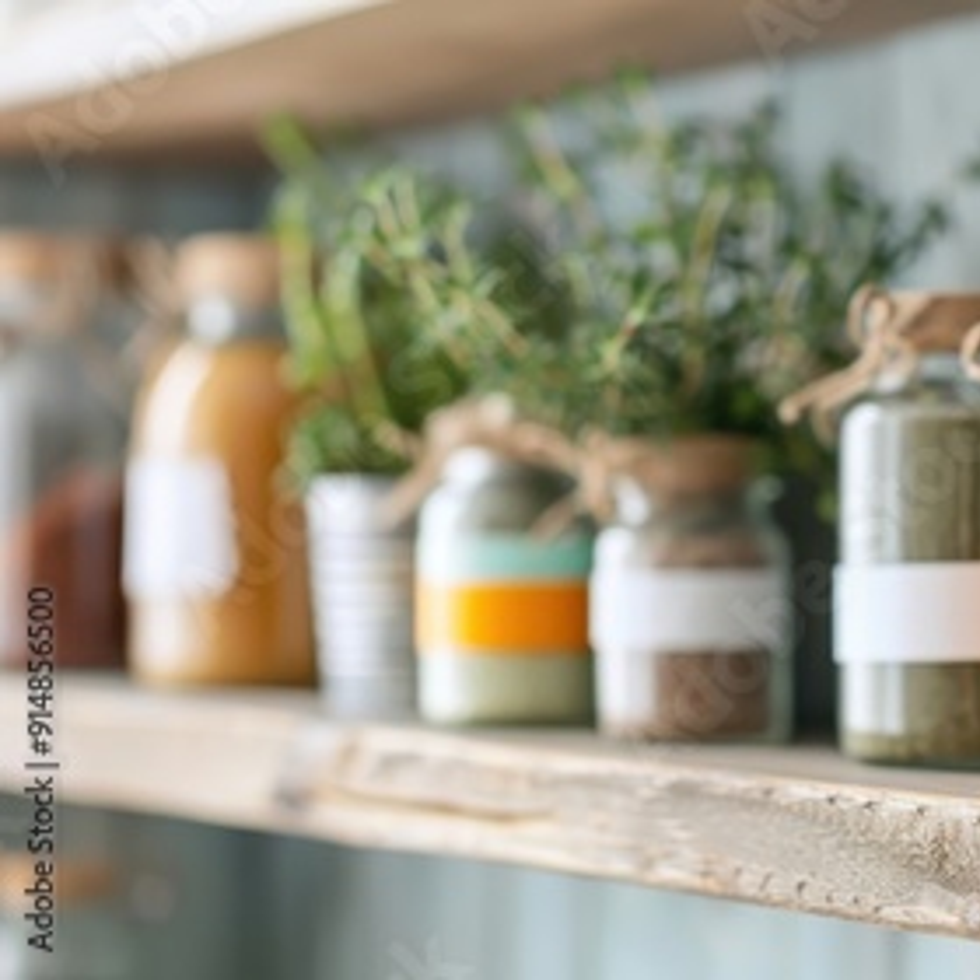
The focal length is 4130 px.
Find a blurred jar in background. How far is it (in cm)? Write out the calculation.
Position in the image: (218, 484)
Endpoints: (215, 680), (225, 236)
Size in the image = sqrt((225 - 215)^2 + (680 - 236)^2) = 444 px
Real size: about 15.5 cm
Distance = focal length * real size / size in the image = 4130 * 15.5 / 444 = 144.2 cm
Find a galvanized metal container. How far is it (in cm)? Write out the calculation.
Position in the image: (362, 600)
Endpoints: (348, 477), (376, 715)
Size in the image = sqrt((376 - 348)^2 + (715 - 477)^2) = 240 px
Real size: about 7.7 cm
Distance = focal length * real size / size in the image = 4130 * 7.7 / 240 = 132.5 cm
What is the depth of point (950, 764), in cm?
110.6
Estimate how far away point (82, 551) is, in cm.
151.0
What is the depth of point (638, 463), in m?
1.225
